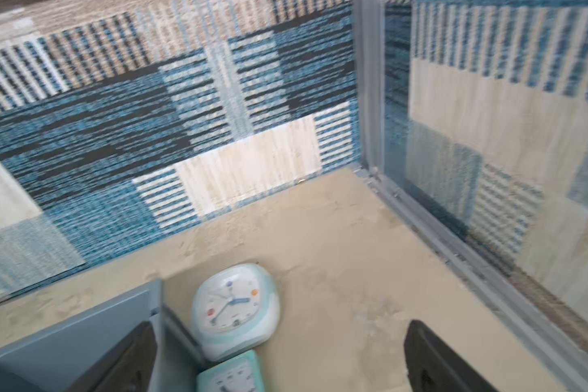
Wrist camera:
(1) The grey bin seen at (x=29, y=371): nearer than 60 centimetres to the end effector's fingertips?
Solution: yes
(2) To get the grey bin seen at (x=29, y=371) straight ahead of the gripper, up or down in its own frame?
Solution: down
